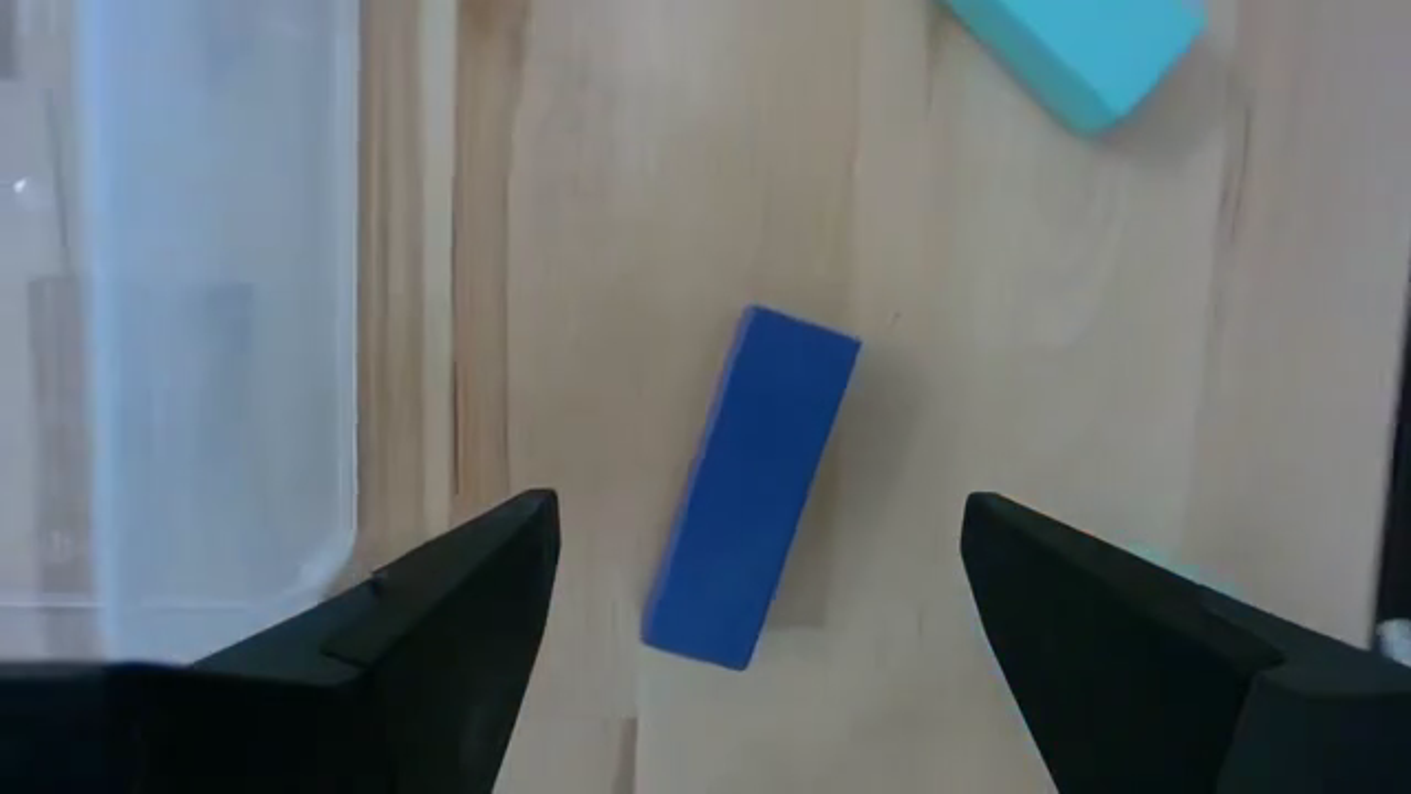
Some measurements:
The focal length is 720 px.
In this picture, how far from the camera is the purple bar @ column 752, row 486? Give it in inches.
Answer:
6.0 in.
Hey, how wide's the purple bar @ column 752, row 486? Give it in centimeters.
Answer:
2.6 cm wide.
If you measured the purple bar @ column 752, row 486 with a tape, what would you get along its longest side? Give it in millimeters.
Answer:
About 77 mm, I think.
